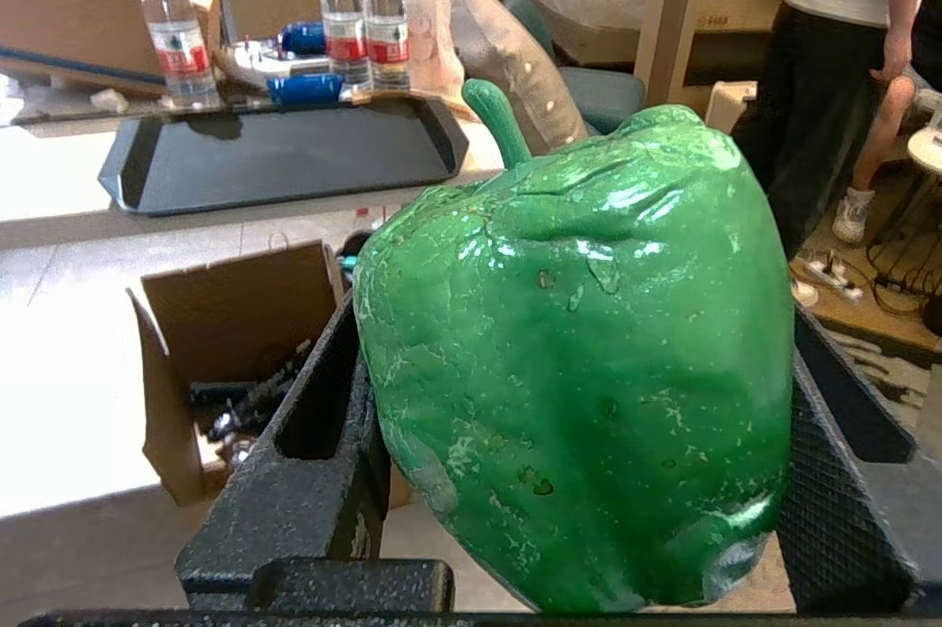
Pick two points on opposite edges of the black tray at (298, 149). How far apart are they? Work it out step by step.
Real span ~ 43.0 cm
Edges: (100, 172), (461, 132)
Apparent span = sqrt((461 - 100)**2 + (172 - 132)**2) = 363 px
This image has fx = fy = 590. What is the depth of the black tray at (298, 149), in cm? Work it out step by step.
Distance from the camera = focal length * real span / apparent span = 590 * 43.0 / 363 = 69.9 cm
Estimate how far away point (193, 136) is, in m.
0.81
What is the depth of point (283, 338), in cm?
147.5
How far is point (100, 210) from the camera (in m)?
0.65
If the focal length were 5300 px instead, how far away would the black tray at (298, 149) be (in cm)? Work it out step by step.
Distance from the camera = focal length * real span / apparent span = 5300 * 43.0 / 363 = 627.8 cm
